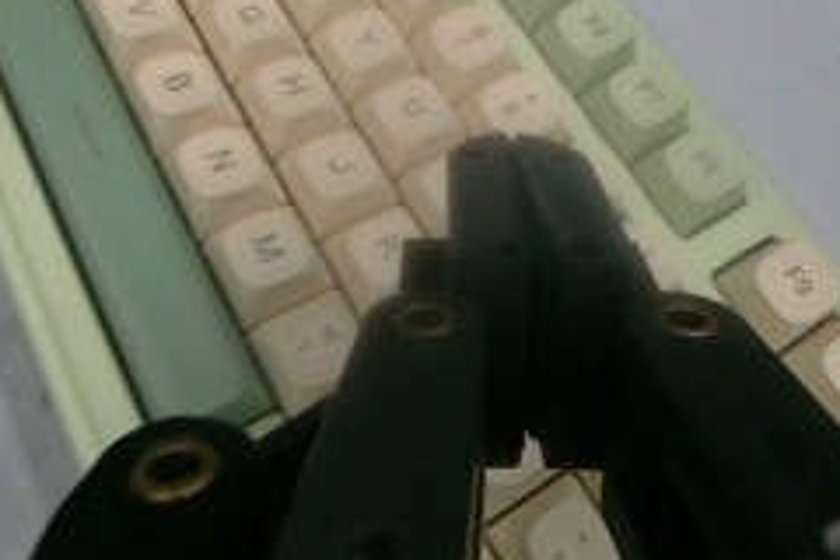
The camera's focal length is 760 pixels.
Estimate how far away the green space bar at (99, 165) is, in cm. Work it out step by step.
True size ≈ 1.7 cm
Endpoints: (50, 189), (141, 145)
Size in the image = √((141 - 50)² + (189 - 145)²) = 101 px
Depth = focal length · true size / size in the image = 760 · 1.7 / 101 = 12.8 cm
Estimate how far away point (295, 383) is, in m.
0.120
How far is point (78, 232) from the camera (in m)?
0.128
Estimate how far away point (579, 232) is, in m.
0.086
